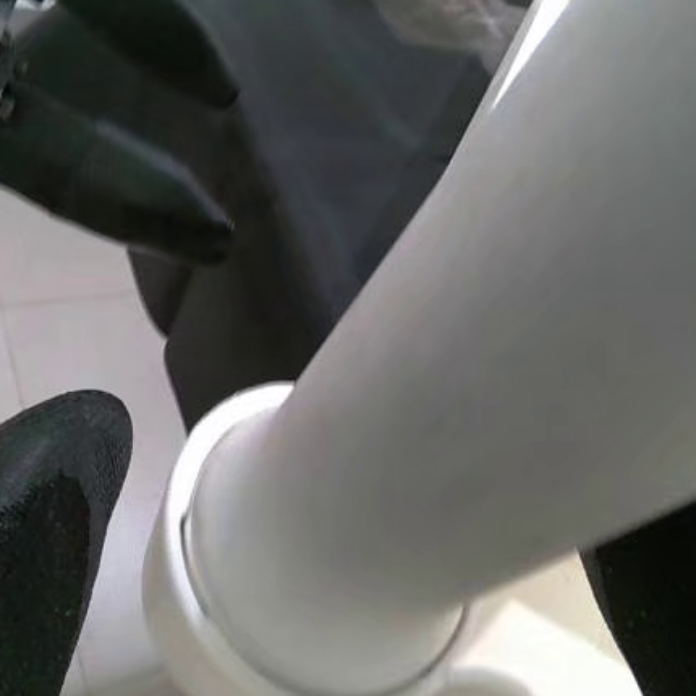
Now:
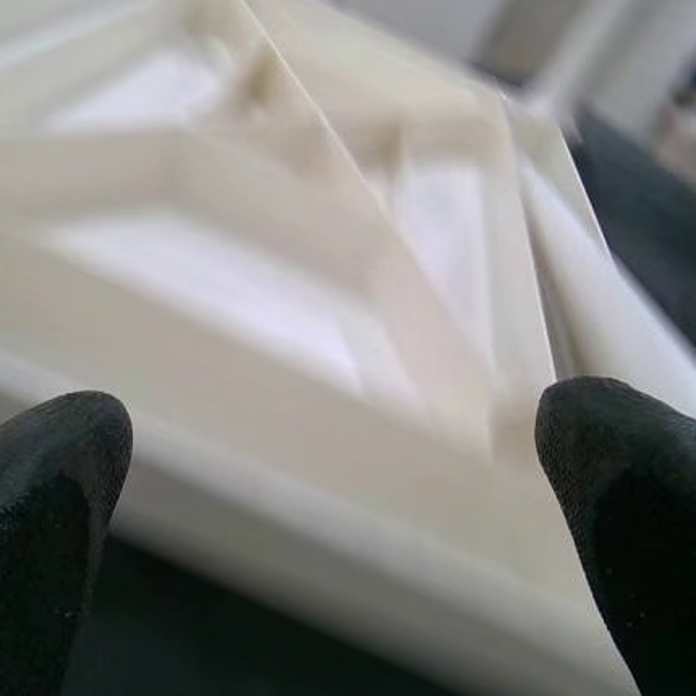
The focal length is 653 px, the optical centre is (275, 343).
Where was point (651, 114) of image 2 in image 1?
out of view
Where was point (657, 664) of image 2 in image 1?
on the gripper
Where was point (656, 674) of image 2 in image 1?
on the gripper
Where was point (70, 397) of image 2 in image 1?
on the gripper
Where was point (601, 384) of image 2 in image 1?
on the gripper
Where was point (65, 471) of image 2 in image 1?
on the gripper
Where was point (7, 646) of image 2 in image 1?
on the gripper
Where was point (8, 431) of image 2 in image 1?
on the gripper
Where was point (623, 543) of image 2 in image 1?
on the gripper
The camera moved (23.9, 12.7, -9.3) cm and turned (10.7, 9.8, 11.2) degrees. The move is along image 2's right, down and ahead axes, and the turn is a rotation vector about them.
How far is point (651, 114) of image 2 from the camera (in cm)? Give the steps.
Same point in image 1: out of view, so can't triangulate
Depth ≈ 91.8 cm
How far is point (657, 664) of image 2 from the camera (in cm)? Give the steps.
Same point in image 1: it moves with the camera, so can't triangulate
Depth ≈ 7.1 cm
